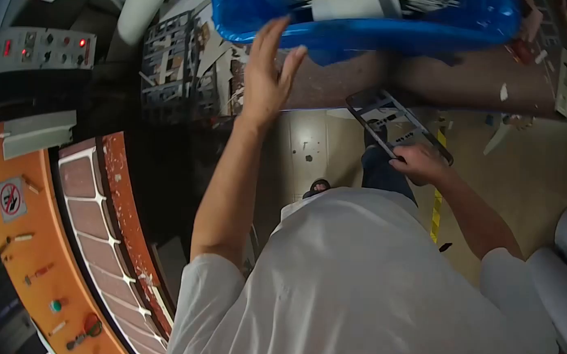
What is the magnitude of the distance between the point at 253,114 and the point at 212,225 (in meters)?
0.16

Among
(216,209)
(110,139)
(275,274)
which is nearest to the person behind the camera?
(275,274)

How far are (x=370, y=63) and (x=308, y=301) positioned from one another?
0.74 meters

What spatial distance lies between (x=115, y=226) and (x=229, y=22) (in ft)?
1.98

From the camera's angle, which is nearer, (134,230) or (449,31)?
(449,31)

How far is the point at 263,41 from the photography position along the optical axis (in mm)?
302

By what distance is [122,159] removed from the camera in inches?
21.07

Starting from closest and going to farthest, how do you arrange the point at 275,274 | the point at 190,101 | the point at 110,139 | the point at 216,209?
1. the point at 275,274
2. the point at 216,209
3. the point at 110,139
4. the point at 190,101

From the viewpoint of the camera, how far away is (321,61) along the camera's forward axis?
618 mm

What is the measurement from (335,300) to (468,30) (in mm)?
557

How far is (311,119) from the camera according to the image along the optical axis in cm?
135.6

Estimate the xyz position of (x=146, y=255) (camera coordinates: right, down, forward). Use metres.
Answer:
(-0.389, 0.210, 0.595)

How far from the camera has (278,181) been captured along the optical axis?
1.47m

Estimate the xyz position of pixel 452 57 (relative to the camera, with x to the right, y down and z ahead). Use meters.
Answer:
(0.506, -0.382, 0.579)

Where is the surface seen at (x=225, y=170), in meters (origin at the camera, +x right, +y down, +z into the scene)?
(-0.083, -0.009, 0.351)

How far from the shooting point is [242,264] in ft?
1.19

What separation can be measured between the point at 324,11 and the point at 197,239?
606 mm

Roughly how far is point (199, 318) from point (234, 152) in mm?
224

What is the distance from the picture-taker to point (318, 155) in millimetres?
1384

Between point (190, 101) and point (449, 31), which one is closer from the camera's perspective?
point (449, 31)

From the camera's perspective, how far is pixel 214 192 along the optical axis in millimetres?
348

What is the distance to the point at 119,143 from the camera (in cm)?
52.6
